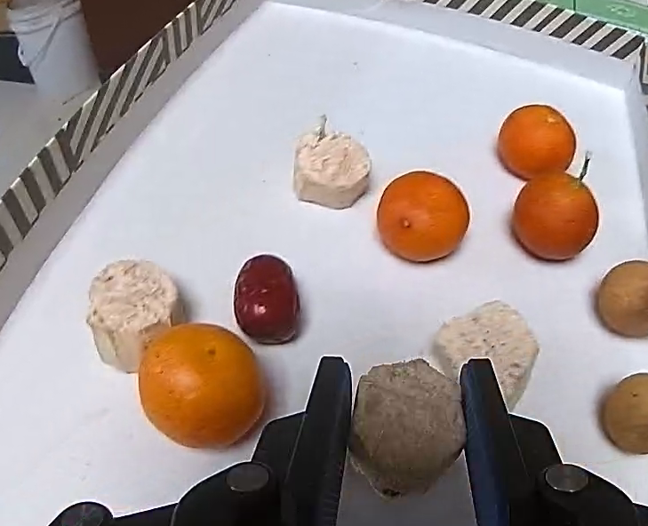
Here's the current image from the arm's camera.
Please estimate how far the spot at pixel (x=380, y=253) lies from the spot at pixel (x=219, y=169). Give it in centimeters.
7
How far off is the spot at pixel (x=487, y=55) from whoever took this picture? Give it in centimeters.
28
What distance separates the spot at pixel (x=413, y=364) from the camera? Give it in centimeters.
11
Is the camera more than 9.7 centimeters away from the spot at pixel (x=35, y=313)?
yes
